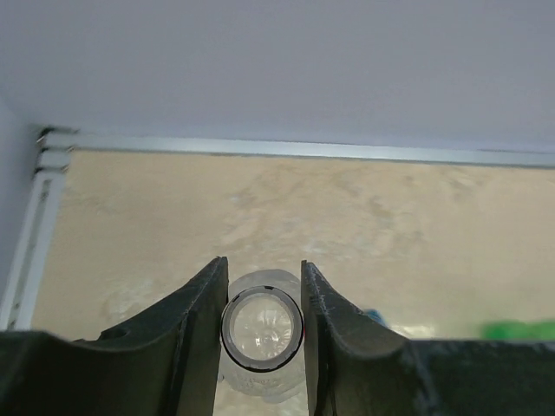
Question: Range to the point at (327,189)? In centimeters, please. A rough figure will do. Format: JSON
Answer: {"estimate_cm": 44}

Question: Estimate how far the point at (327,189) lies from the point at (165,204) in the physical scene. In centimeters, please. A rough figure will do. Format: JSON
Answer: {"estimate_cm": 21}

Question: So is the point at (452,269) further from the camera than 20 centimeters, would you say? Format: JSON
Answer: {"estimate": true}

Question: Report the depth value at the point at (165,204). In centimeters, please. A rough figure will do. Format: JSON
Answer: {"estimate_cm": 41}

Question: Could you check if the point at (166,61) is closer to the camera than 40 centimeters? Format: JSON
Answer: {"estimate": true}

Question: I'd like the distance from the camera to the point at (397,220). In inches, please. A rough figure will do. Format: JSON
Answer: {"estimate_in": 17}

